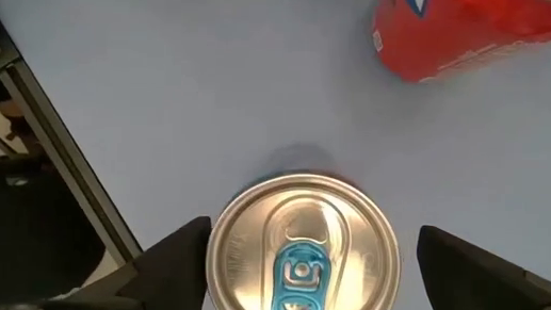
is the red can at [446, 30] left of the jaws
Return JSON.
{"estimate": false}
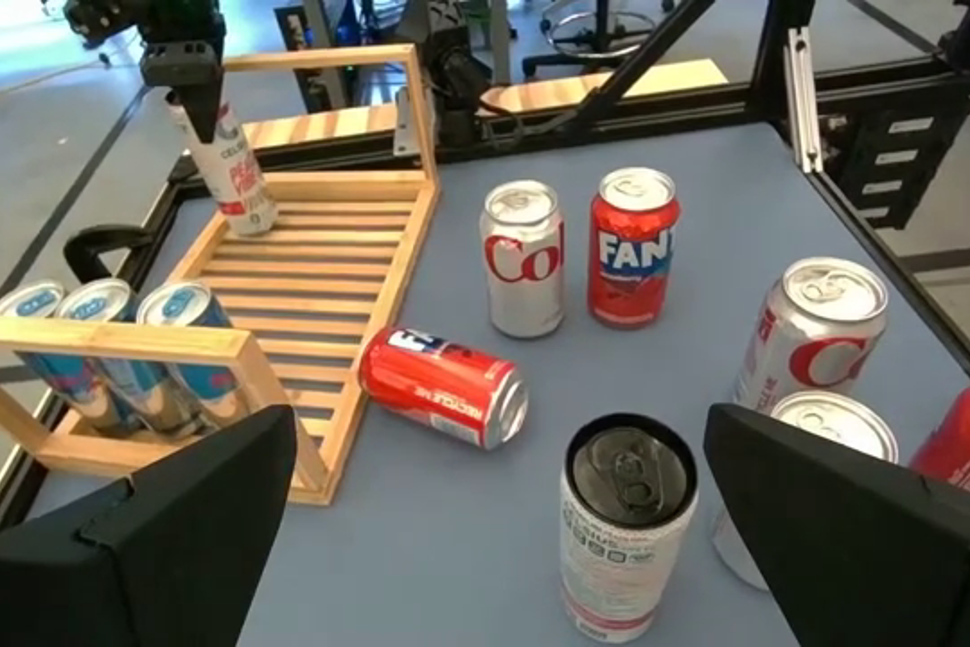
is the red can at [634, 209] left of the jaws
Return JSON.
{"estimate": false}
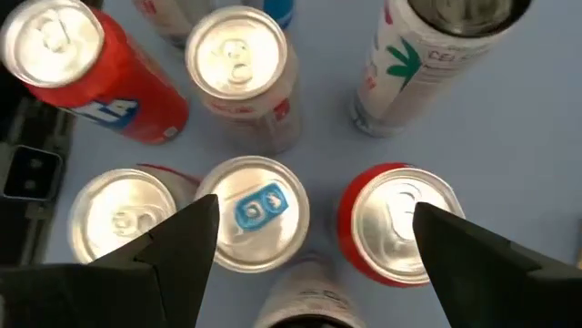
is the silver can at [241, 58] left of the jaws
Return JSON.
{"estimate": true}
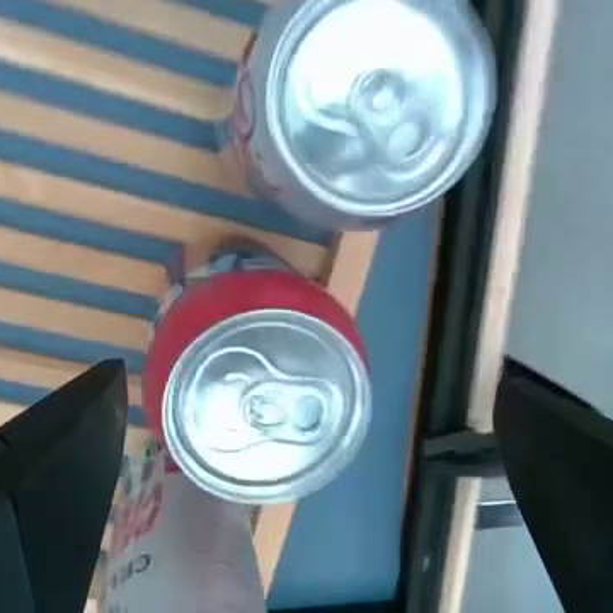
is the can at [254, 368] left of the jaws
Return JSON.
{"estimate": true}
